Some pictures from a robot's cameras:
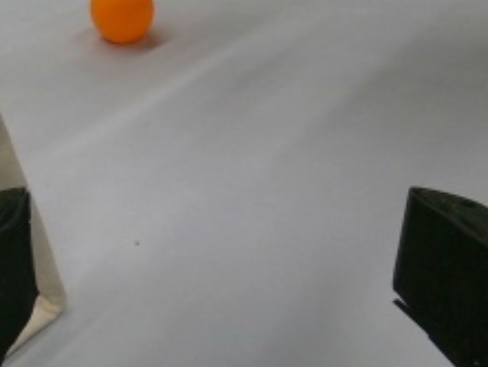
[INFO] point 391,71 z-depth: 29.7 centimetres
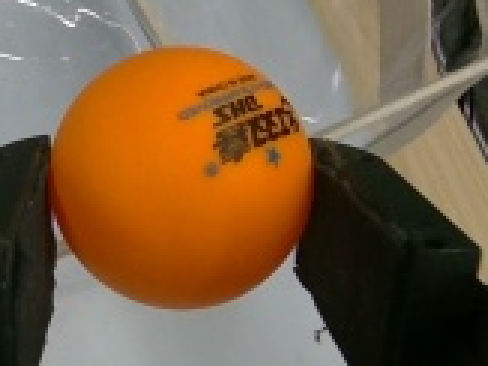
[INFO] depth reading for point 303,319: 39.3 centimetres
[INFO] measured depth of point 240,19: 42.7 centimetres
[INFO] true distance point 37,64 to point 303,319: 21.4 centimetres
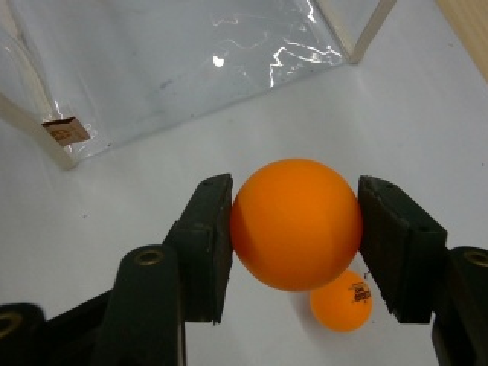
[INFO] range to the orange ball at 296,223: 7.9 centimetres
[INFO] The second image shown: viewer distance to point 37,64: 36.2 centimetres
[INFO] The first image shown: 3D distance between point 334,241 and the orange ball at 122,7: 19.3 centimetres
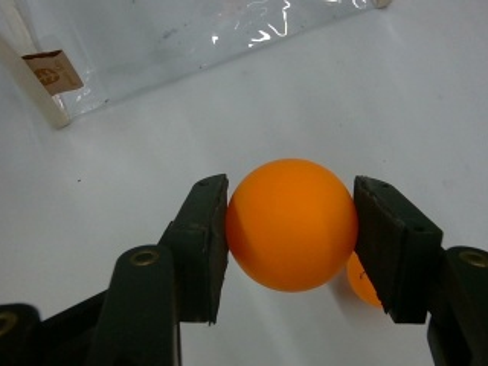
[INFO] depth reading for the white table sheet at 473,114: 22.1 centimetres
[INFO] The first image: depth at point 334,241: 18.9 centimetres
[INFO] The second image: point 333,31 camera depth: 45.9 centimetres
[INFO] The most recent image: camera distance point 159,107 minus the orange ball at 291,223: 13.9 centimetres
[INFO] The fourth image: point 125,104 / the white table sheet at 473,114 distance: 23.6 centimetres
